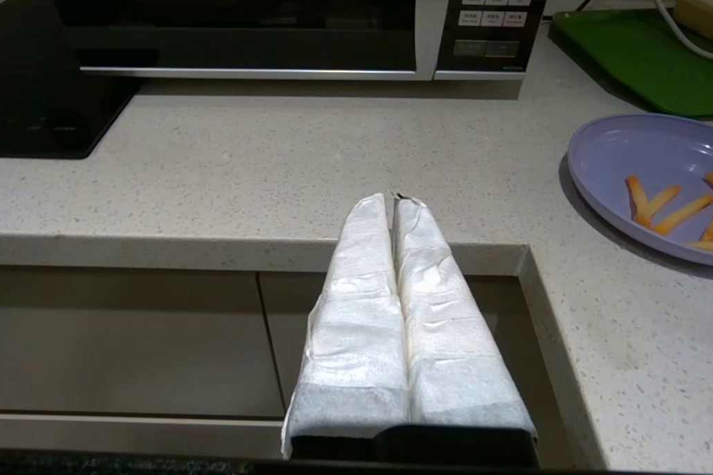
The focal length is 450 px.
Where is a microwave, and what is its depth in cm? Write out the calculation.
Position in the image: (209, 30)
Opposite edges: (65, 31), (536, 31)
Apparent span = 536 - 65 = 471 px
Real span ~ 47.1 cm
Distance = focal length * real span / apparent span = 450 * 47.1 / 471 = 45.0 cm
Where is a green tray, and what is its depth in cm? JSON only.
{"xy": [691, 86], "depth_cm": 51.3}
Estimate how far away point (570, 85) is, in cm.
51.7
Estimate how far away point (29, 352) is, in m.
0.496
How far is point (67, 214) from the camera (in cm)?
36.8
